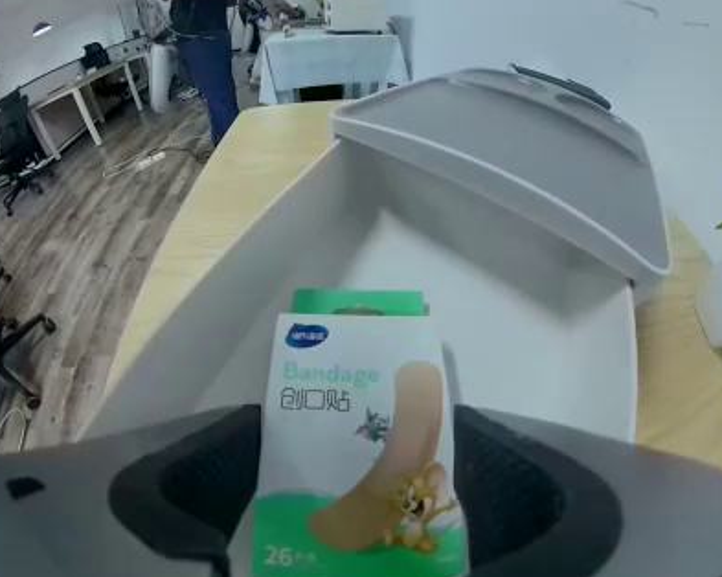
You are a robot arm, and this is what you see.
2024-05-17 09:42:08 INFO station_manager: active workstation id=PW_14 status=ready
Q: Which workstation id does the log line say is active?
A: PW_14
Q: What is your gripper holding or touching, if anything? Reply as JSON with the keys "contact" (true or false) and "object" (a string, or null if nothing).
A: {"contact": true, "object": "white and green bandage box"}
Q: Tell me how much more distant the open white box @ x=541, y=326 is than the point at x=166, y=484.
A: 10.0 centimetres
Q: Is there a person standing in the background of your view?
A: Yes, there is.
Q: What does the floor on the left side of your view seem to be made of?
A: It seems to be made of wood or wood-look planks.
